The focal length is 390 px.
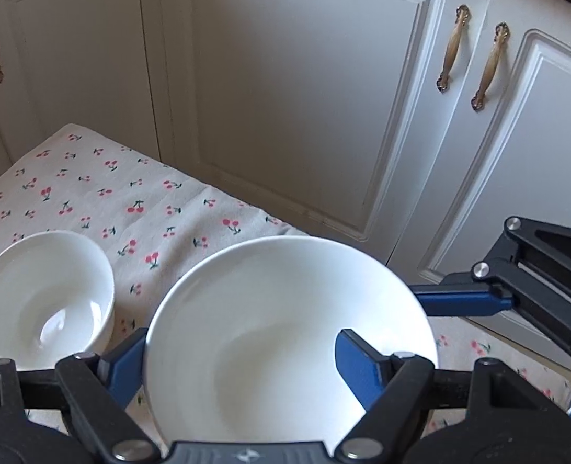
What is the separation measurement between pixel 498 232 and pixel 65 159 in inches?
26.96

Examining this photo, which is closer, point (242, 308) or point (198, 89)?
point (242, 308)

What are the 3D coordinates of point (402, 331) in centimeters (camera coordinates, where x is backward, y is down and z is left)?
(-15.3, 4.0, -4.9)

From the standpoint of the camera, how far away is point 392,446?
6.1 cm

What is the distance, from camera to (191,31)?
0.689 metres

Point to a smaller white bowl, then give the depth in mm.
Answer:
(43, 295), 256 mm

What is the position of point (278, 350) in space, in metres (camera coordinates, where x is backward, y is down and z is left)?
(-0.166, 0.052, 0.003)

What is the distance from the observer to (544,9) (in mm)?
366

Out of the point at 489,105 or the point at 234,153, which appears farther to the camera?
the point at 234,153

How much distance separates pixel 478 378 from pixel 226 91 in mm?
766

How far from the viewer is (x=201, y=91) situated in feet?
2.589

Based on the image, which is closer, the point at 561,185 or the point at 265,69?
the point at 561,185

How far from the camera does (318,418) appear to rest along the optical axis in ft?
0.501

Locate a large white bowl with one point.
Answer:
(278, 310)

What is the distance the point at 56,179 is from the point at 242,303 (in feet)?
0.973

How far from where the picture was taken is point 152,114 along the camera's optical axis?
35.55 inches

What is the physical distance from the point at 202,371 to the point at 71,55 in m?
0.696

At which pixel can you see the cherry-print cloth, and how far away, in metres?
(85, 195), 0.342 metres

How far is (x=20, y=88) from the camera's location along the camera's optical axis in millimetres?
527

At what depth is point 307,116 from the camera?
2.324ft
